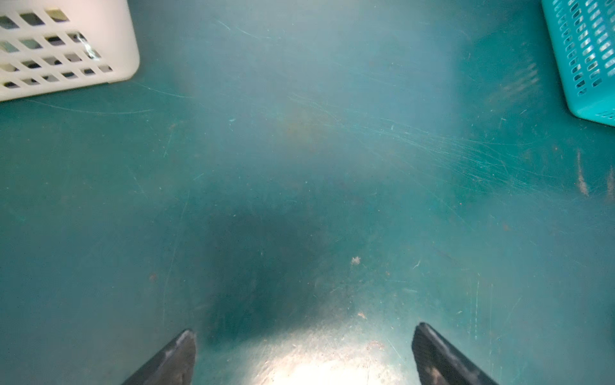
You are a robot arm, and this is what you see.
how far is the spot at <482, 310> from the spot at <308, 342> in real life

0.156 meters

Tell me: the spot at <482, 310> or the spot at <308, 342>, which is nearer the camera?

The spot at <308, 342>

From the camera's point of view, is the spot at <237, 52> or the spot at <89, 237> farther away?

The spot at <237, 52>

